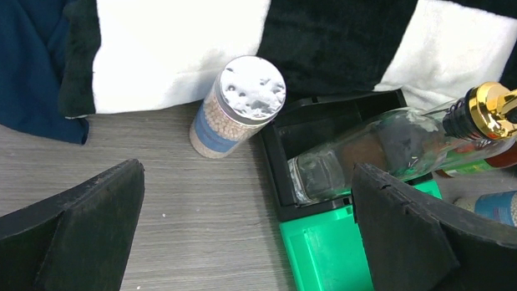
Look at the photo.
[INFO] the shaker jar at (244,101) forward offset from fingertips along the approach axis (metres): 0.114
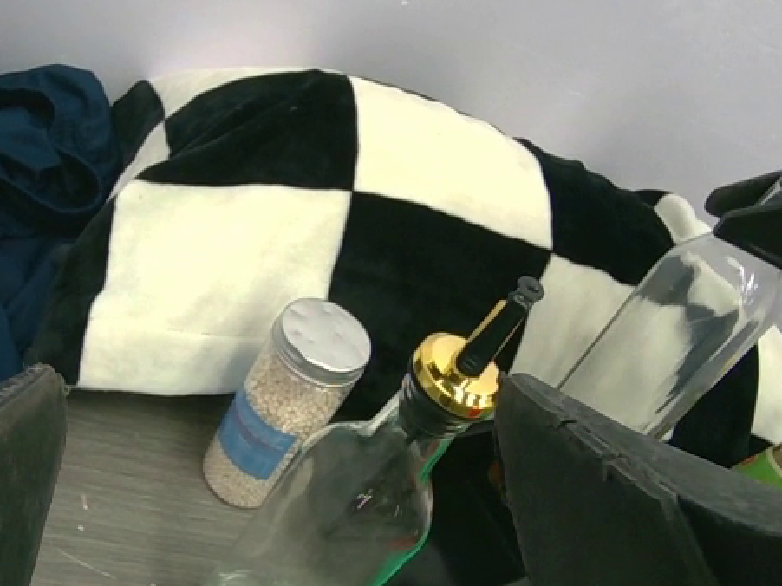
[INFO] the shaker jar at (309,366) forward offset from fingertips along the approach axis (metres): 0.153
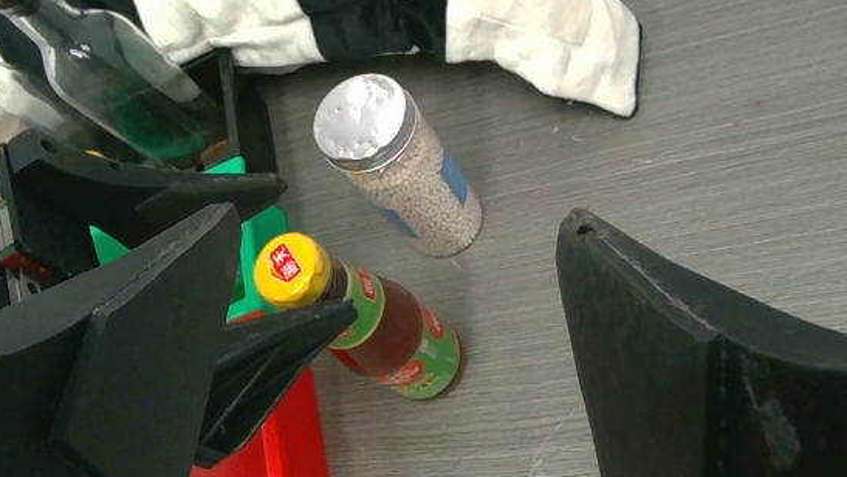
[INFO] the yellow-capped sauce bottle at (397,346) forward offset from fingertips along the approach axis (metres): 0.060
